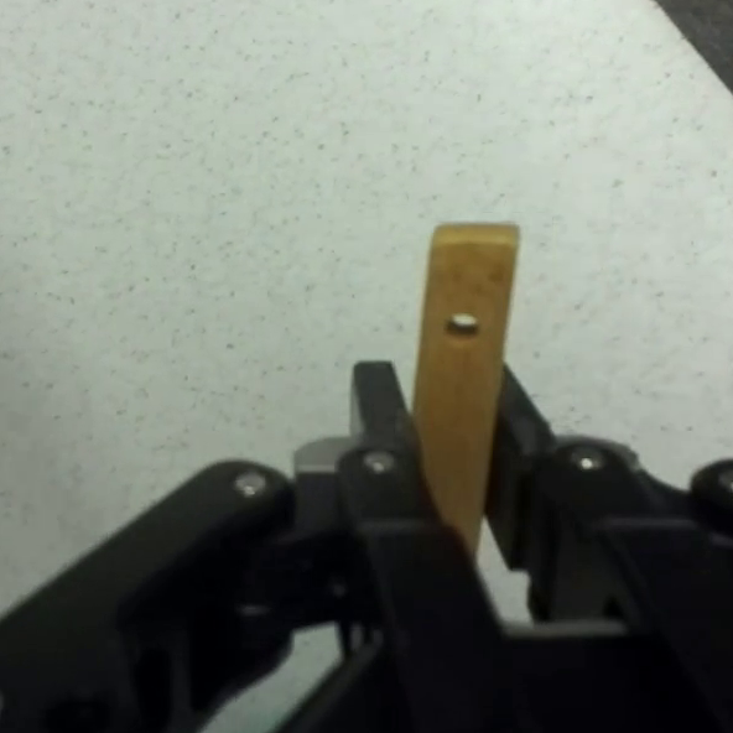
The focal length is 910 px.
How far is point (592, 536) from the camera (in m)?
0.104
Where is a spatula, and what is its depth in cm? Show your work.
Location: (462, 384)
Edges: (413, 380), (502, 390)
Size in the image = sqrt((502 - 413)^2 + (390 - 380)^2) = 90 px
Actual size: about 1.3 cm
Distance = focal length * actual size / size in the image = 910 * 1.3 / 90 = 13.1 cm
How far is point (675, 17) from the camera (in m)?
1.087
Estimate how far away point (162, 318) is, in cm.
34.2
